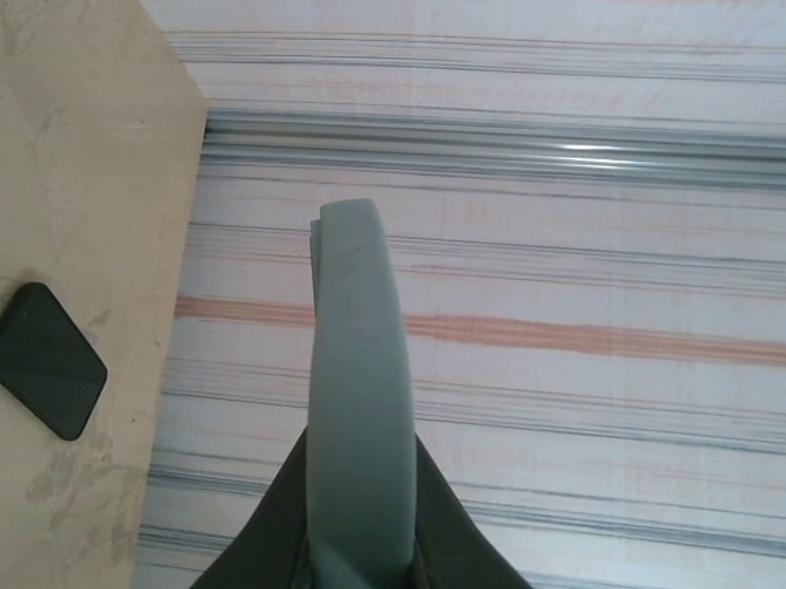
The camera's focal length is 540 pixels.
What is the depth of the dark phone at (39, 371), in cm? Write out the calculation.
True size ≈ 7.6 cm
Edges: (15, 398), (79, 328)
Size in pixels = √((79 − 15)² + (398 − 328)²) = 95 px
Distance from the camera = focal length × true size ÷ size in pixels = 540 × 7.6 ÷ 95 = 43.2 cm
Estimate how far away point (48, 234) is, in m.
0.428
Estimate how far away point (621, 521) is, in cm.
64.6
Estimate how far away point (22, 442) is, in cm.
41.5
